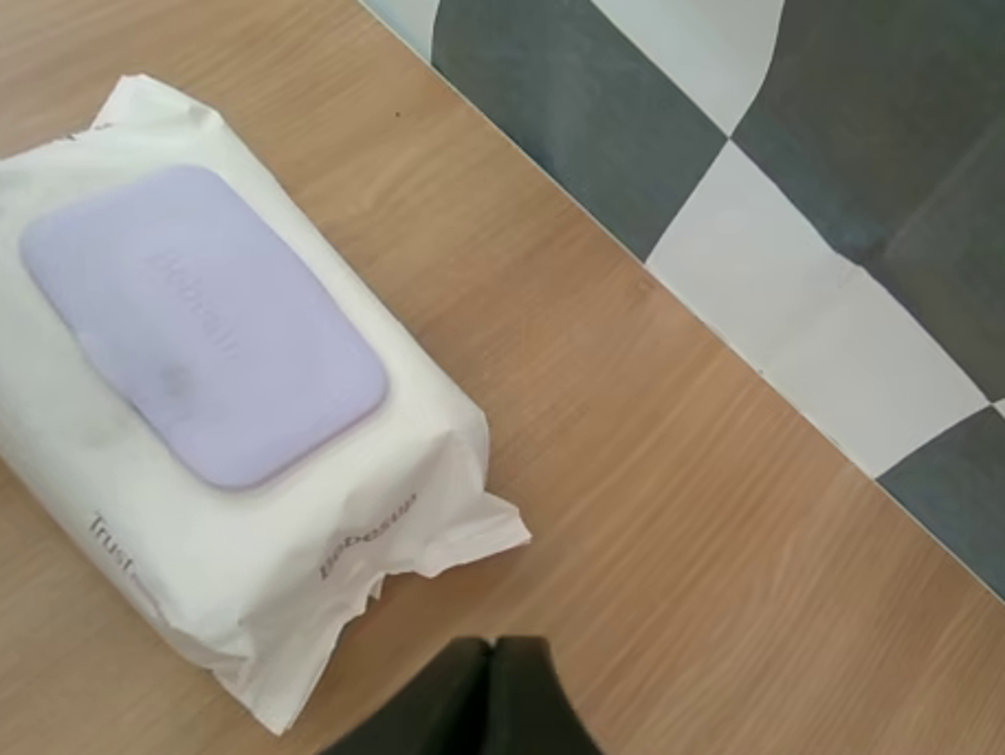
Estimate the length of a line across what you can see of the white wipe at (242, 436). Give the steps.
Actual size ≈ 18.5 cm
Edge pixels: (0, 161), (377, 589)
Size in the image = √((377 - 0)² + (589 - 161)²) = 570 px
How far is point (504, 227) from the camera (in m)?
0.411
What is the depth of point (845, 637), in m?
0.377
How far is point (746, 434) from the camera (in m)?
0.405
